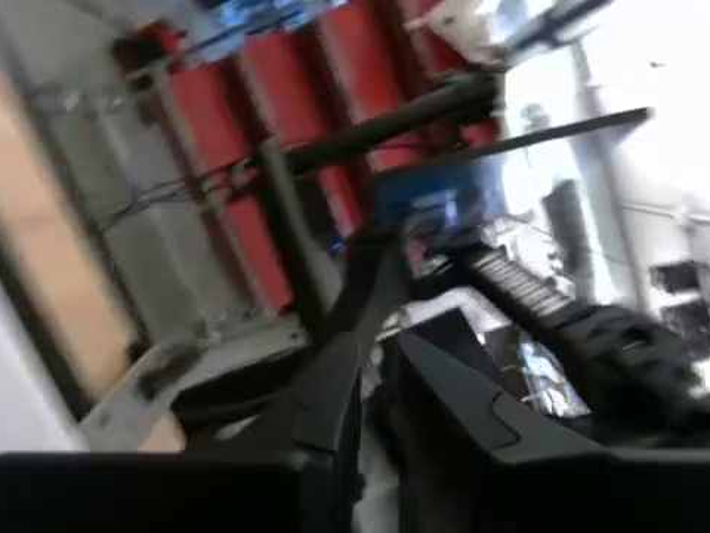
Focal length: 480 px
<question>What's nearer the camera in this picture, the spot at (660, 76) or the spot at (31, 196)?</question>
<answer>the spot at (31, 196)</answer>
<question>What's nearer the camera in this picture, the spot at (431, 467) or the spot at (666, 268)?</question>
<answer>the spot at (431, 467)</answer>
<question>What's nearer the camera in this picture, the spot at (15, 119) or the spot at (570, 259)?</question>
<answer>the spot at (15, 119)</answer>
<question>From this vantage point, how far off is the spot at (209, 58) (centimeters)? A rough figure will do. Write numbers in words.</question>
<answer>one hundred ninety-nine centimetres</answer>
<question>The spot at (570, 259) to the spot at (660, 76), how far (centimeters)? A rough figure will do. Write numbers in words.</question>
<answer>one hundred seventy-five centimetres</answer>
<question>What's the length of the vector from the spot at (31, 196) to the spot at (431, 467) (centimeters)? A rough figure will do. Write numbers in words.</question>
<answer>forty centimetres</answer>
